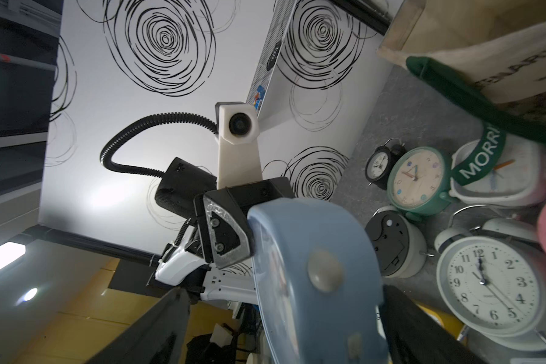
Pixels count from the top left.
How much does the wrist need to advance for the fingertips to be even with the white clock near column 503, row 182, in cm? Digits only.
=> 17.9
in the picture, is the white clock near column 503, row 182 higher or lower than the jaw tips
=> higher
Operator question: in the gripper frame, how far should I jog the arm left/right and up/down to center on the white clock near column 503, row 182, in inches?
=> 11.3 to the right, 1.3 down
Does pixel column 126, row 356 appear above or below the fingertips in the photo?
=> below
